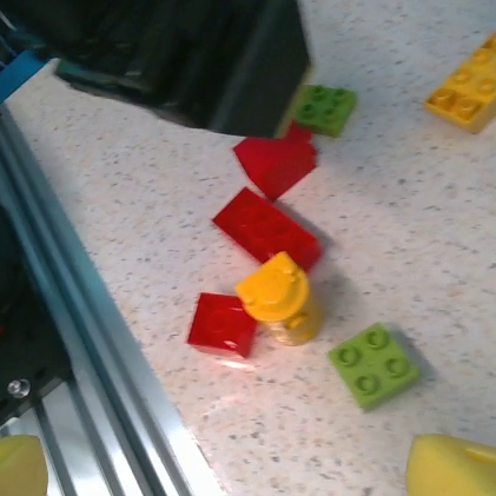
Operator: nearer the camera? the green brick at pixel (375, 368) or the green lego at pixel (325, 108)
Robot: the green brick
Operator: Determine whether the green brick at pixel (375, 368) is narrower than 70 mm. Answer yes or no.
Robot: yes
Operator: Estimate how far from the lens the yellow brick at pixel (493, 75) is. Answer in mm.
Robot: about 259 mm
